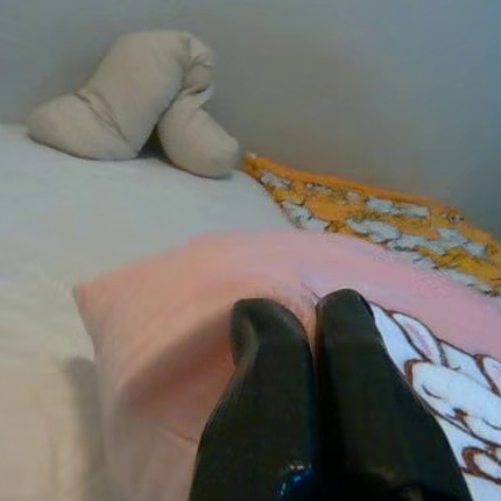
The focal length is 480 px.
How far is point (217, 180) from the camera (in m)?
1.14
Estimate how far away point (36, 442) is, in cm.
35.5
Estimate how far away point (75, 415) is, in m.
0.39
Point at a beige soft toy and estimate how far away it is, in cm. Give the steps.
Location: (134, 98)
Edge pixels: (130, 159), (150, 31)
Span in pixels = √((150 − 130)² + (159 − 31)²) = 130 px
Actual span ≈ 28.4 cm
Depth = focal length × actual span ÷ span in pixels = 480 × 28.4 ÷ 130 = 104.9 cm
